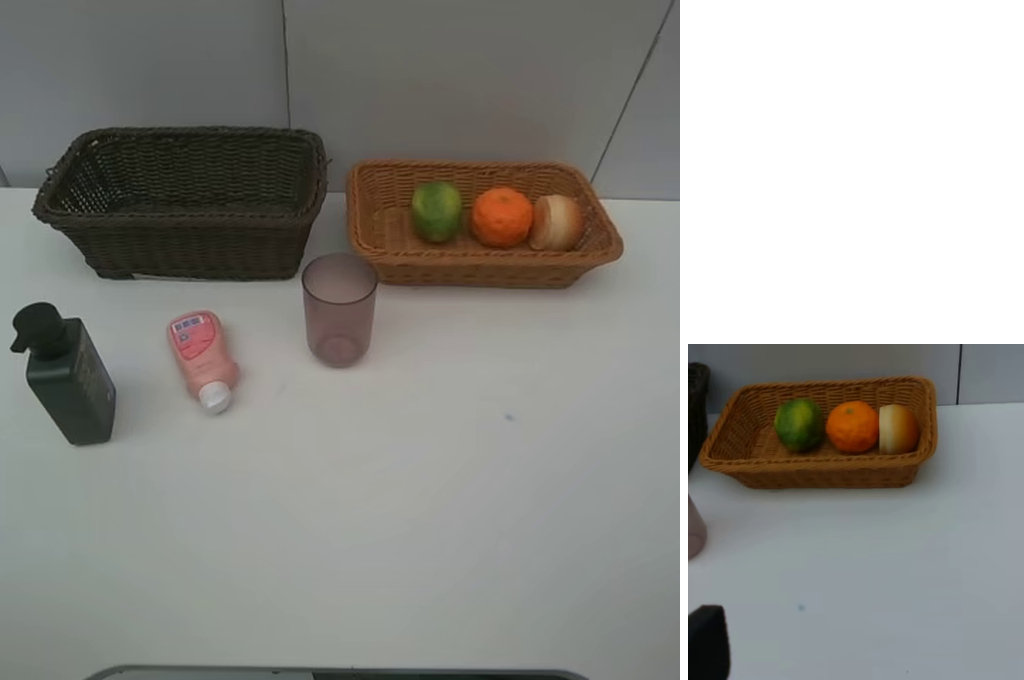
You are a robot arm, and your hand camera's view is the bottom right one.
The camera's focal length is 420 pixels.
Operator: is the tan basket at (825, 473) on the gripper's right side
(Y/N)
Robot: N
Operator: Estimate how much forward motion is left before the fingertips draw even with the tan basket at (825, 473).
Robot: 35.1 cm
